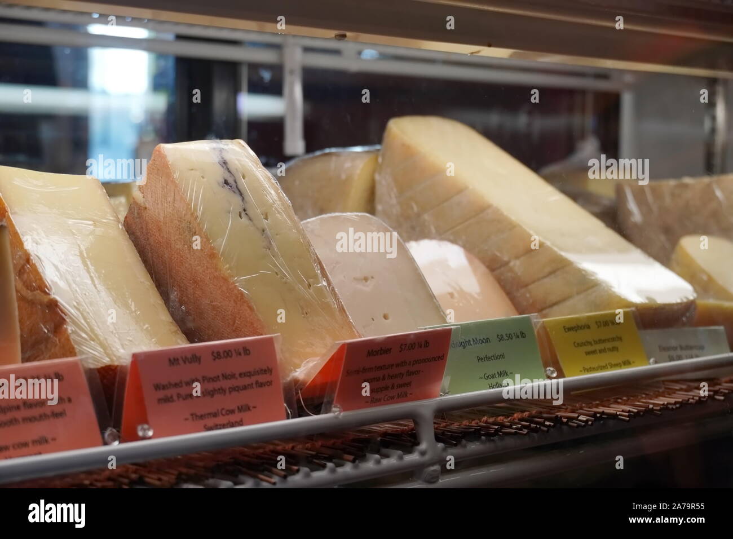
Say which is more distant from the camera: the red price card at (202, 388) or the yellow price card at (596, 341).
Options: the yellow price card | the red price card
the yellow price card
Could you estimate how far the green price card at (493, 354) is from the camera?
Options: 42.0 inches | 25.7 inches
25.7 inches
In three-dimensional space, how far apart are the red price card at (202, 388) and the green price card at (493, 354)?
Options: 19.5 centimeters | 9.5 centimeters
19.5 centimeters
